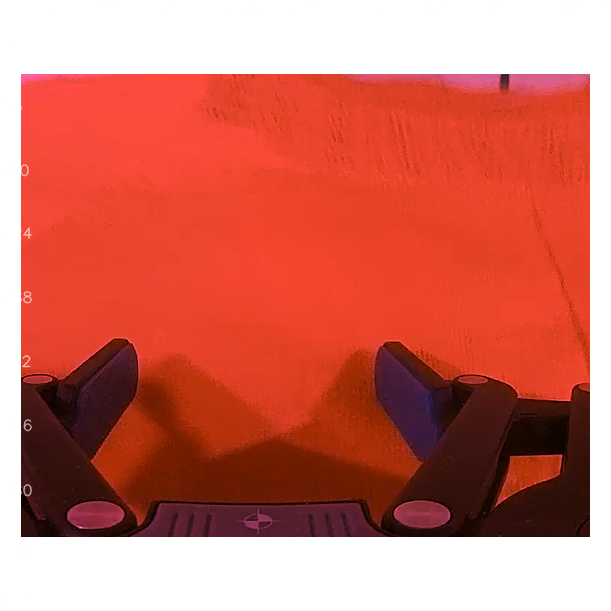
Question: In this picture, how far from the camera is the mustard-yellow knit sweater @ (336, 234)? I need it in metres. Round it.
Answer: around 0.19 meters

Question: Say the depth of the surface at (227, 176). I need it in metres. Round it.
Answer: around 0.21 meters

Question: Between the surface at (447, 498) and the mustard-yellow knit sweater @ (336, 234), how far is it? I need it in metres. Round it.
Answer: around 0.13 meters

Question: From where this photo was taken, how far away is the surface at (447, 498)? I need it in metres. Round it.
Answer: around 0.07 meters

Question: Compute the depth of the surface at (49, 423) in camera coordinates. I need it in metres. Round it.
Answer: around 0.08 meters

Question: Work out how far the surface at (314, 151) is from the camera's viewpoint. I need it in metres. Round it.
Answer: around 0.22 meters

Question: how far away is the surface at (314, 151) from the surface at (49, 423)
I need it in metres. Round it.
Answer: around 0.16 meters

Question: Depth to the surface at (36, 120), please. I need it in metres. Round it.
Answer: around 0.23 meters

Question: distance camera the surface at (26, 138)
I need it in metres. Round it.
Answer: around 0.22 meters

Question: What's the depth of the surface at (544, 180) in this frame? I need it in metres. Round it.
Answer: around 0.20 meters

